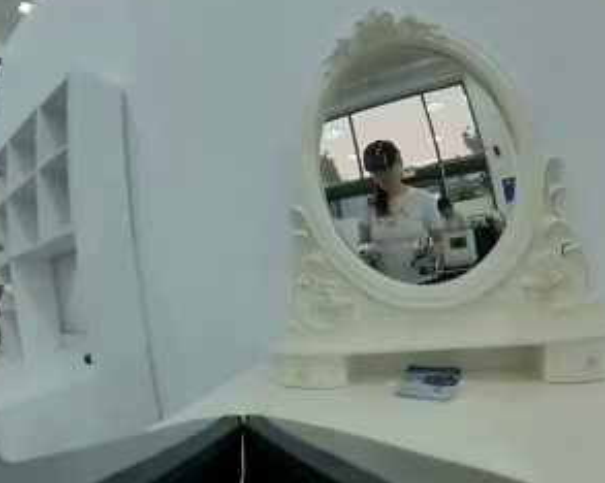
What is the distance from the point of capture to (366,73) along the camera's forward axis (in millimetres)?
758

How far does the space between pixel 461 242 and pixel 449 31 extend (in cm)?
48.2

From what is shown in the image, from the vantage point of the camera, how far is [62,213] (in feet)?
3.400

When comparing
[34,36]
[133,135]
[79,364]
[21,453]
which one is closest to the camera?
[21,453]

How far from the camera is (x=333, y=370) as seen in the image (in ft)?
2.062

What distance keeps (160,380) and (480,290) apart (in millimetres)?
1084

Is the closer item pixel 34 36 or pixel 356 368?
pixel 356 368

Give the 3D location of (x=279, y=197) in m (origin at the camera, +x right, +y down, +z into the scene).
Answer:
(-0.060, -0.121, 0.850)

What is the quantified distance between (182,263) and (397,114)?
2.554ft

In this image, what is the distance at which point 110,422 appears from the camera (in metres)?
0.840

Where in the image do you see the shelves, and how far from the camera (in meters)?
(54, 205), 1.019 meters

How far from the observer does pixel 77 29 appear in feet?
4.494

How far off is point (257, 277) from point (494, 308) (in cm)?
59.2

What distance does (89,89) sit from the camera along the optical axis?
3.224ft

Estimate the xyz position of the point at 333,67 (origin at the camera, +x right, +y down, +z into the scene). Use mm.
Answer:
(88, -437, 746)

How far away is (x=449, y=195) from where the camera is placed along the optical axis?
2.317 ft

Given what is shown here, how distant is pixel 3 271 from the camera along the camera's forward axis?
3.916 feet
